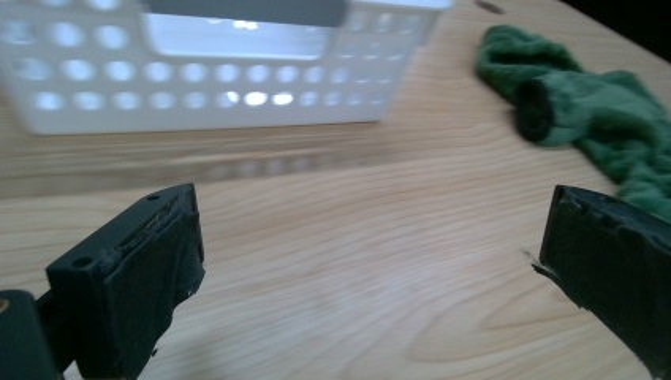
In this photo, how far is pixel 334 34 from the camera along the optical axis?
0.546 feet

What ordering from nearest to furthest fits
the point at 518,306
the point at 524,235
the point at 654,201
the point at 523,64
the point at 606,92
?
the point at 518,306 < the point at 524,235 < the point at 654,201 < the point at 606,92 < the point at 523,64

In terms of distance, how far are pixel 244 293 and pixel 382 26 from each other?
14.2 cm

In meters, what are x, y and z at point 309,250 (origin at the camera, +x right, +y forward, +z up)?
(-0.012, 0.153, -0.027)

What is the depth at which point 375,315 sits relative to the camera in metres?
0.140

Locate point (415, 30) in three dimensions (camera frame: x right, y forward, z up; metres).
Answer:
(0.042, 0.182, 0.085)

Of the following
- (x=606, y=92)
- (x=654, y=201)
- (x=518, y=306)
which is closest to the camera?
(x=518, y=306)

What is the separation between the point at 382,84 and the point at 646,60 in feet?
1.869

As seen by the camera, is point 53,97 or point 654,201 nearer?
point 53,97

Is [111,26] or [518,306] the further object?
[518,306]

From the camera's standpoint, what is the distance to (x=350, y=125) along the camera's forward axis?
223mm

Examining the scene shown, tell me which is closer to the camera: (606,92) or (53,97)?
(53,97)

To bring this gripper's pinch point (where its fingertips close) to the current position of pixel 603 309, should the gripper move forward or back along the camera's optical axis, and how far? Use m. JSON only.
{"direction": "back", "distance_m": 0.041}

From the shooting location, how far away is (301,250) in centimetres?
15.2

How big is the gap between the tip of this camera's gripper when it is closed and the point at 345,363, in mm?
57

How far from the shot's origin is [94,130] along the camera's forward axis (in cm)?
16.6

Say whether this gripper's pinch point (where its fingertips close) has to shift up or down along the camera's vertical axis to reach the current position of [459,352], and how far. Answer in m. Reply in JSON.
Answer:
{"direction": "down", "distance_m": 0.058}

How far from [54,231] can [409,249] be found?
0.149 m

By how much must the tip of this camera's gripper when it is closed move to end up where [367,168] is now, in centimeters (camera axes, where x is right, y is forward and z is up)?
(0.9, 8.5, 2.0)

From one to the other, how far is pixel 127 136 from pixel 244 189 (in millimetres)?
66

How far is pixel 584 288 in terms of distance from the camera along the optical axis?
77mm

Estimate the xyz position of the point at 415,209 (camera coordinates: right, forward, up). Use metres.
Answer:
(0.043, 0.186, -0.011)

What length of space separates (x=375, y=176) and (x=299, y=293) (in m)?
0.085

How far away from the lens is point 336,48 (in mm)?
174

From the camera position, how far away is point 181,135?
181 mm

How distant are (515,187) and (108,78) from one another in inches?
9.17

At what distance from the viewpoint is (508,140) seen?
0.260 metres
